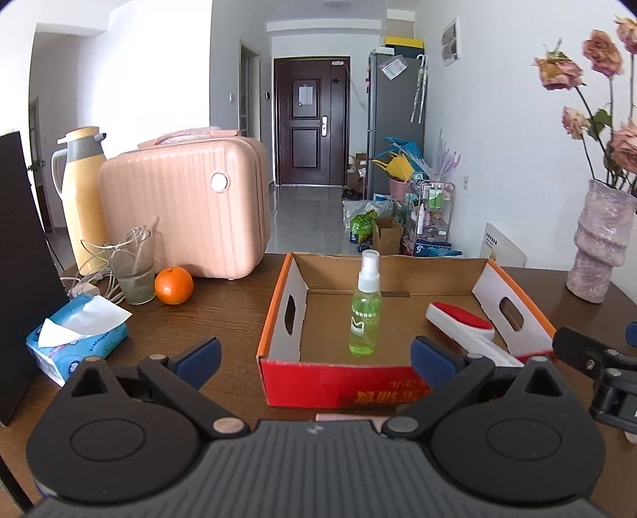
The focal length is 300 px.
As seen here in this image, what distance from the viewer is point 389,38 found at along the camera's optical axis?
235.7 cm

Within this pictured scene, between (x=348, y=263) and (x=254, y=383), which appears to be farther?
(x=348, y=263)

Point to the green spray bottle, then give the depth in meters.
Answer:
(365, 315), 0.314 meters

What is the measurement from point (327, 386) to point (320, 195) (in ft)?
13.36

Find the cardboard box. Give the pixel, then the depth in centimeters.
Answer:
(281, 319), 32.2 centimeters

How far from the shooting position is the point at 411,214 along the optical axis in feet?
6.99

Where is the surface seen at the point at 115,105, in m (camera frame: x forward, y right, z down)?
(2.246, -2.107, -1.670)

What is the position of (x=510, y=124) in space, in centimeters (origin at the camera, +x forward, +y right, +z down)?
(106.0, 90.5, -66.1)

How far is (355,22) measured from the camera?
3199 mm

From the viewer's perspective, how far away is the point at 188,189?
1.366 ft

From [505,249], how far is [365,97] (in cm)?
373.9

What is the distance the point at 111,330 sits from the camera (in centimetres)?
29.3

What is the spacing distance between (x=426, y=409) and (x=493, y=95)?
169.9 cm

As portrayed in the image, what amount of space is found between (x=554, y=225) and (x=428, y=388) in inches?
38.11

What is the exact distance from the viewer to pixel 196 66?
2.08m

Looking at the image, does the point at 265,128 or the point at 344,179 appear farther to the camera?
the point at 344,179

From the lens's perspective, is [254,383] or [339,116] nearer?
[254,383]

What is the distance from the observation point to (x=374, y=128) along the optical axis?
268.5 centimetres

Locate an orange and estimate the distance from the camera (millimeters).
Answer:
(174, 285), 415 millimeters

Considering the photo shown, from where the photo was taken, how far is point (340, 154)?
4.43m
